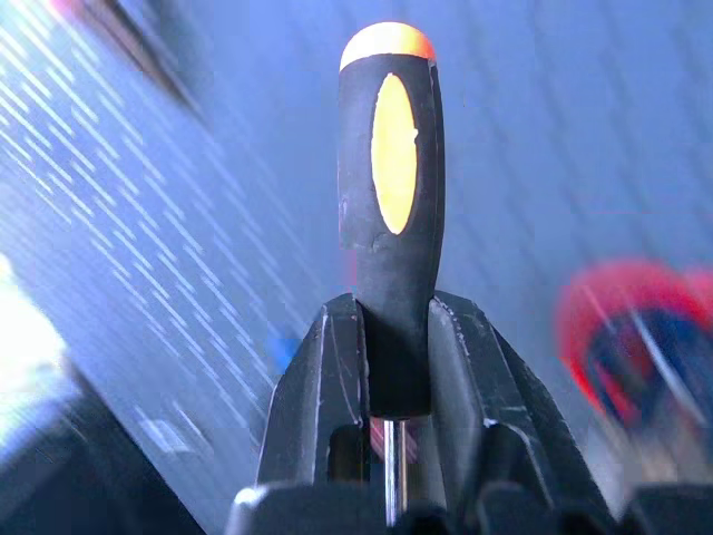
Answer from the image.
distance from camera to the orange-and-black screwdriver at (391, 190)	8.9 cm
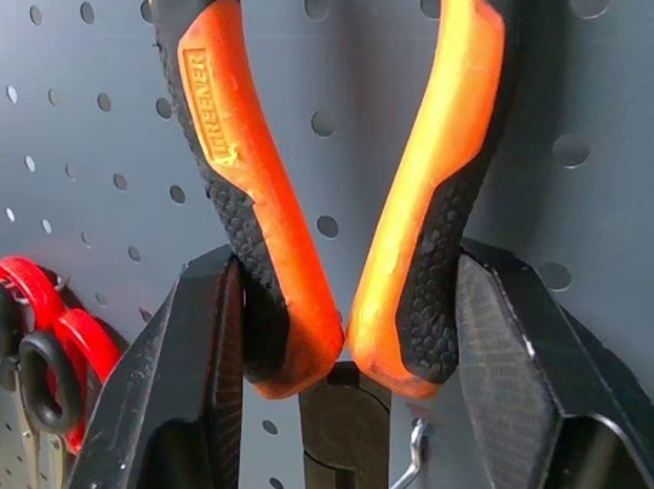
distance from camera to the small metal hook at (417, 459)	14.5 cm
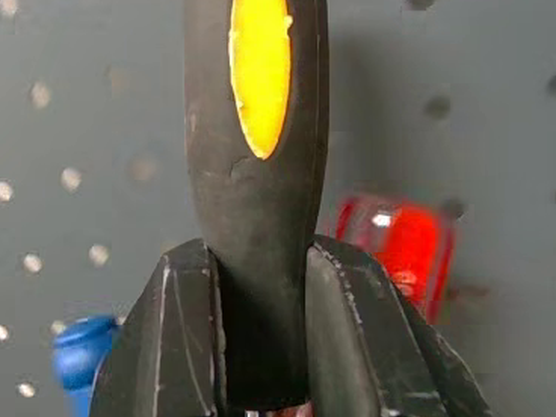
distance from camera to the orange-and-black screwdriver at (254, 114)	8.6 cm
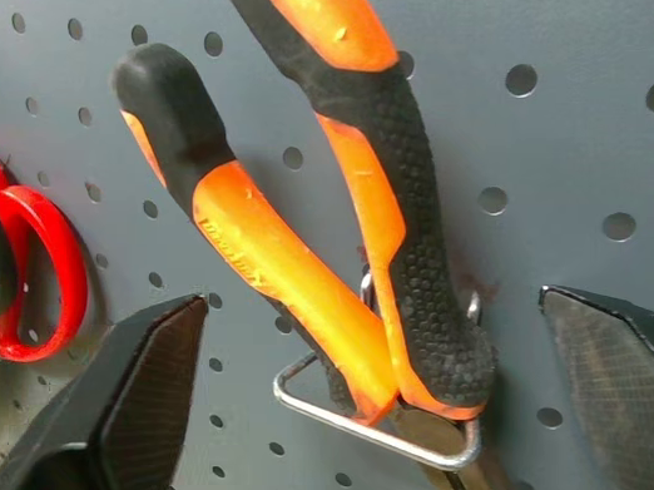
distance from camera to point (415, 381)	9.4 cm
